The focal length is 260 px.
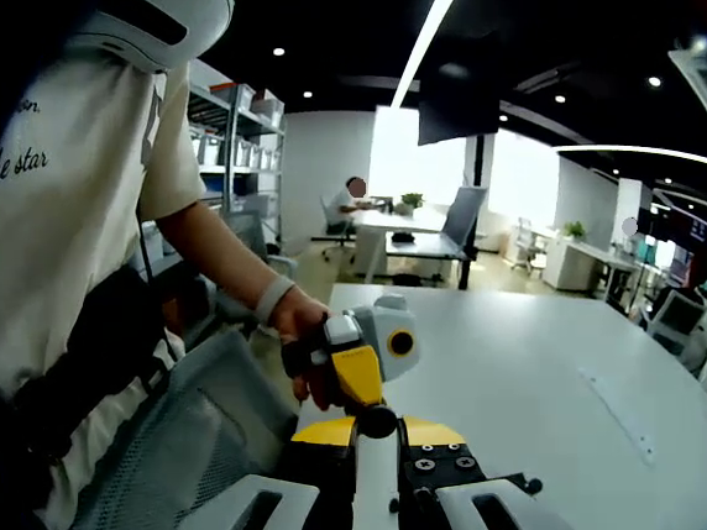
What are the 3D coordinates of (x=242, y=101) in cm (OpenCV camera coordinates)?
(-92.8, -137.6, 173.7)

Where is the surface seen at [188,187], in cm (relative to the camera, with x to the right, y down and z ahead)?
(-22.4, -11.2, 29.6)

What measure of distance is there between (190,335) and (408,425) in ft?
5.641

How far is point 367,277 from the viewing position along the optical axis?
2377 mm

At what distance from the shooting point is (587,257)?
289.2 cm

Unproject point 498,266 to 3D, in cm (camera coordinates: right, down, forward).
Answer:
(250.4, -3.0, 406.2)

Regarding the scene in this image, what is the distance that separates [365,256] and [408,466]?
278.2cm

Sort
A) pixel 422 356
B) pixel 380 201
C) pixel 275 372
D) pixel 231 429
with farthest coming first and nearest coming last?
pixel 380 201, pixel 275 372, pixel 422 356, pixel 231 429

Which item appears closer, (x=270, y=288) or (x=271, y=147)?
(x=270, y=288)

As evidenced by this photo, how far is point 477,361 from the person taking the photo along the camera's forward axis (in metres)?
0.458

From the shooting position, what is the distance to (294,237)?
4.487m

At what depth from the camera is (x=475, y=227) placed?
3.087ft

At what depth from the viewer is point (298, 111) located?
12.882ft

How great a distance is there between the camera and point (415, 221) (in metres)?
2.741

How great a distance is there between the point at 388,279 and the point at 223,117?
235.9 cm

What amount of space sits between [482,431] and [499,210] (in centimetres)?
498.5

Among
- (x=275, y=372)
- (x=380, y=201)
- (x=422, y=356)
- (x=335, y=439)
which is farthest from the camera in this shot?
(x=380, y=201)

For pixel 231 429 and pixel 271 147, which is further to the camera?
pixel 271 147

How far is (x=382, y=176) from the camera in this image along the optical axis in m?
4.195

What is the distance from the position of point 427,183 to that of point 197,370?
4.445 m

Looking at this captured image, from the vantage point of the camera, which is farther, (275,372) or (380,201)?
(380,201)

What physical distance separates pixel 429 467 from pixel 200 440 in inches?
10.71

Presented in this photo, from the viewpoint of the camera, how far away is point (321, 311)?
0.989 ft
